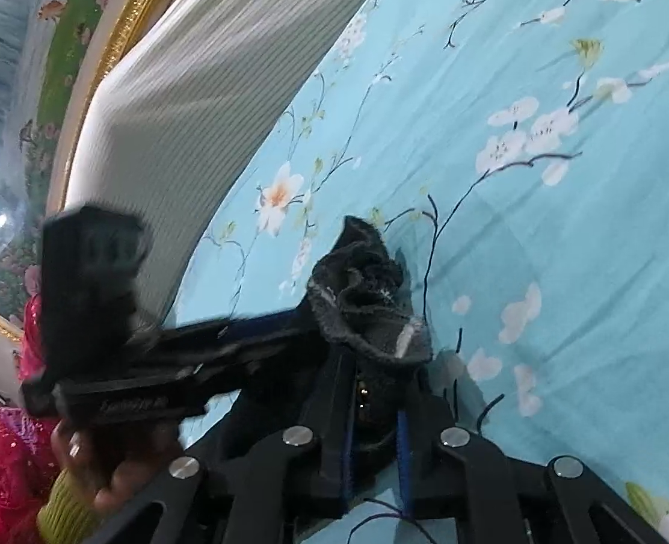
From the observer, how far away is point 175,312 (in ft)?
2.415

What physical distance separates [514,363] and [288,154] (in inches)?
17.76

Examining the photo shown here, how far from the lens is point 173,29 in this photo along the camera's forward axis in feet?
1.577

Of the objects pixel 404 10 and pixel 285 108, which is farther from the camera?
pixel 285 108

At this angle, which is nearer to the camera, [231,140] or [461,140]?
[461,140]

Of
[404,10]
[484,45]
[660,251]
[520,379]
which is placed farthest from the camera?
[404,10]

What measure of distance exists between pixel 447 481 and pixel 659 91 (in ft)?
0.409

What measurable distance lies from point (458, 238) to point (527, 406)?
0.073 meters

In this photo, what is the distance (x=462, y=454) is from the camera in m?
0.070

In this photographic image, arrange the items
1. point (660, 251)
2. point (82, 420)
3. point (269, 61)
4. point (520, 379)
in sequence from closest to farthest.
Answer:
point (660, 251)
point (520, 379)
point (82, 420)
point (269, 61)

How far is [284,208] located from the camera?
44.8 centimetres

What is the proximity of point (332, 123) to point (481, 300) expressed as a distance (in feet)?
1.125

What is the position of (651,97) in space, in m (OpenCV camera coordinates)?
(0.095, -0.054, 0.071)

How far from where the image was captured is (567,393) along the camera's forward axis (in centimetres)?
7.0

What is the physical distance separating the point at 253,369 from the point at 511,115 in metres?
0.160

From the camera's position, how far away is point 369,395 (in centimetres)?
10.4

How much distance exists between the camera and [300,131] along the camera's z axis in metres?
0.477

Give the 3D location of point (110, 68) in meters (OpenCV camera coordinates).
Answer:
(-0.534, -0.460, 0.642)

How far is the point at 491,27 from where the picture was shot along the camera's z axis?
182 millimetres

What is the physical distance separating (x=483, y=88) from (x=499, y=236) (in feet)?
0.340

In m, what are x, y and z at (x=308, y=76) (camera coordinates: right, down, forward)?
(-0.045, -0.298, 0.510)

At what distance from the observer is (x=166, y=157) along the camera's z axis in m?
0.585

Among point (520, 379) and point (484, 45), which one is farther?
point (484, 45)
